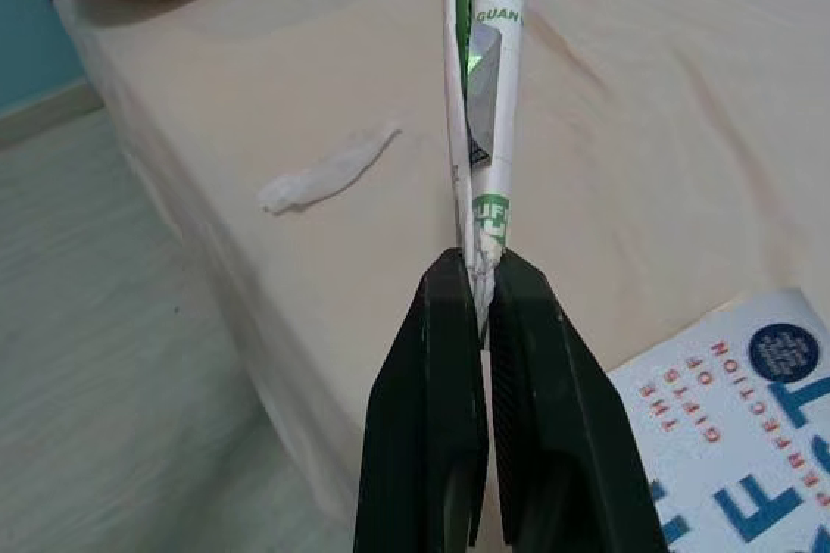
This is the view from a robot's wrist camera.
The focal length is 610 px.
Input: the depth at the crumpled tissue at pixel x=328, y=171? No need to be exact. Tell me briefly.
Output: The crumpled tissue at pixel x=328, y=171 sits 480 mm from the camera.
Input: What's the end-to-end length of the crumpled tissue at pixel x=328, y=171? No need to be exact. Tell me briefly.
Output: A ruler laid along the crumpled tissue at pixel x=328, y=171 would read about 107 mm.
